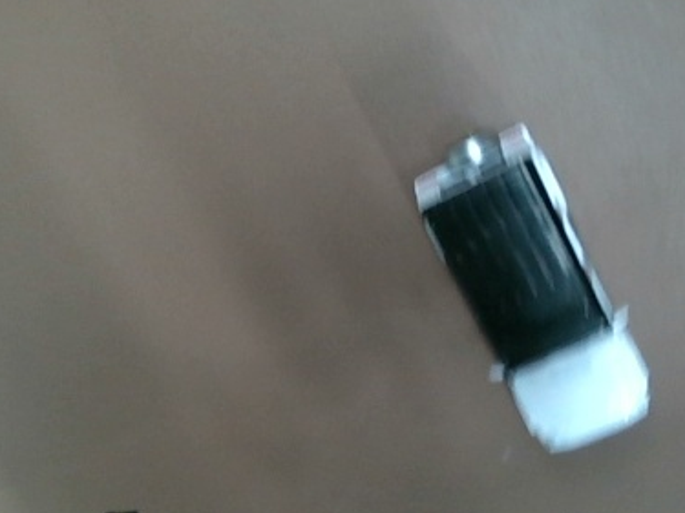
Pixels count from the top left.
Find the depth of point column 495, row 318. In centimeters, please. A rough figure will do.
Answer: 28 centimeters
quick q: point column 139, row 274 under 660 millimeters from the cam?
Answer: Yes
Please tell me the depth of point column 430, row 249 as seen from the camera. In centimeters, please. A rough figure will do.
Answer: 30 centimeters
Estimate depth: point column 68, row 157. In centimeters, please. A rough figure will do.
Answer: 33 centimeters
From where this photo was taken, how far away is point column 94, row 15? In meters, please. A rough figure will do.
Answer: 0.31 meters
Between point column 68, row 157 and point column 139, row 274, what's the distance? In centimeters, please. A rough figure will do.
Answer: 6 centimeters
